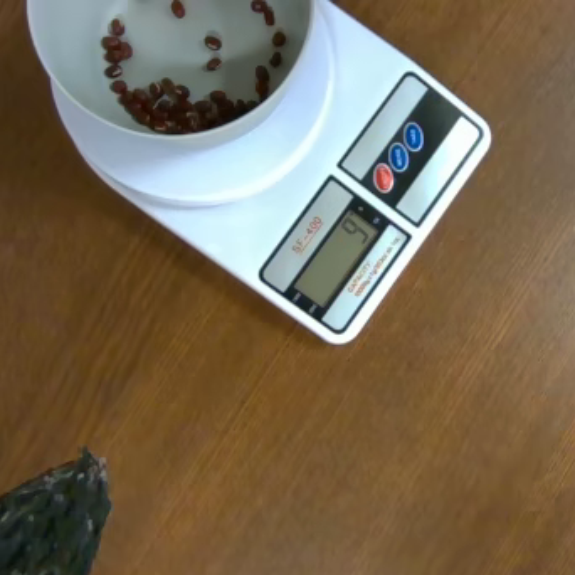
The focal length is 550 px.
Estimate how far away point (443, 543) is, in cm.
31.0
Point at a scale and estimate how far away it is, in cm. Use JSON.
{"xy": [308, 204], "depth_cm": 29.3}
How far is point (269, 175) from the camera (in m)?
0.28
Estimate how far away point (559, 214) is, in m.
0.33
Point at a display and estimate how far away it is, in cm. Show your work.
Pixel: (353, 236)
Opposite edges: (308, 296), (364, 220)
Span in pixels = sqrt((364 - 308)**2 + (296 - 220)**2) = 94 px
True span ~ 5.1 cm
Depth = focal length * true span / span in pixels = 550 * 5.1 / 94 = 29.8 cm
